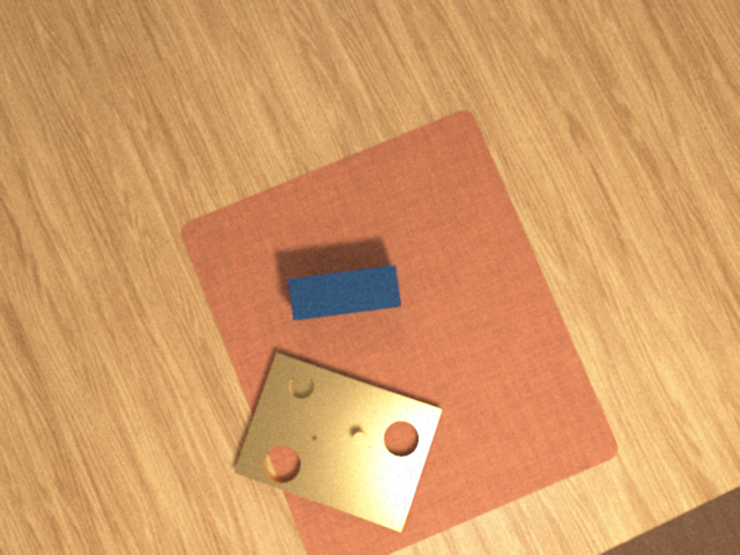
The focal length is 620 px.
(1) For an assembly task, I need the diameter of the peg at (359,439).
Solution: 1.3 centimeters.
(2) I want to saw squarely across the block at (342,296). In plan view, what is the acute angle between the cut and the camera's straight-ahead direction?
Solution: 8°.
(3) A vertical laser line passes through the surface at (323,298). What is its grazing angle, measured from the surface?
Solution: 90°.
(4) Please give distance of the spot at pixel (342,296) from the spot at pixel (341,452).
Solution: 15.5 centimeters.
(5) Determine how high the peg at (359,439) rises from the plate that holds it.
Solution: 1.5 centimeters.
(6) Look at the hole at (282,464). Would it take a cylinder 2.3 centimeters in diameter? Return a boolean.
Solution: True
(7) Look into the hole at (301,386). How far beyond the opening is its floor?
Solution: 1.2 centimeters.
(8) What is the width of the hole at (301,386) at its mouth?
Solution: 2.4 centimeters.
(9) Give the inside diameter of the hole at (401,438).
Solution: 3.6 centimeters.
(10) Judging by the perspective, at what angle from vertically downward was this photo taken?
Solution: 4°.
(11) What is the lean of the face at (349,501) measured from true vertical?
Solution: 90°.
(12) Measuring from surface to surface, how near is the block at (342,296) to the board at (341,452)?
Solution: 3.6 centimeters.
